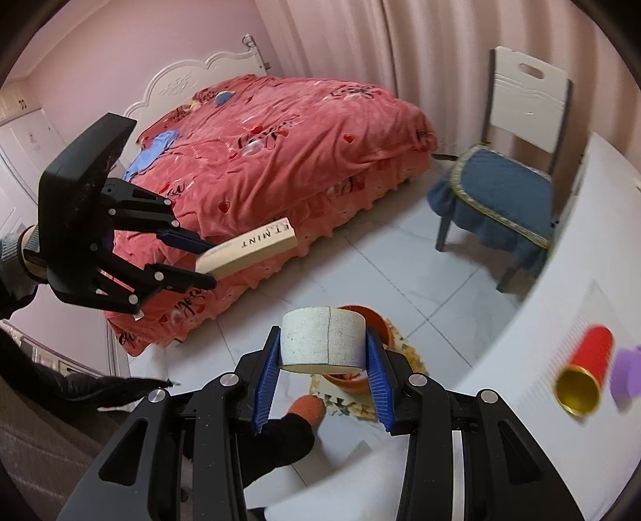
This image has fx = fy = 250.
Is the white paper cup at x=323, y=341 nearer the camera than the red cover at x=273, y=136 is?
Yep.
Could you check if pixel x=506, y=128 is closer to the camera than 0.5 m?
Nope.
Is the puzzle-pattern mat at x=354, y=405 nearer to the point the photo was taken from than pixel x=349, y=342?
Nope.
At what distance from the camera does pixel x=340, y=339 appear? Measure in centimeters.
10.1 cm from the camera.
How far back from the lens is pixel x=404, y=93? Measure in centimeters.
Roughly 115.2 cm from the viewpoint.
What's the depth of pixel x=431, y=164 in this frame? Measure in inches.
Maybe 54.4 in.
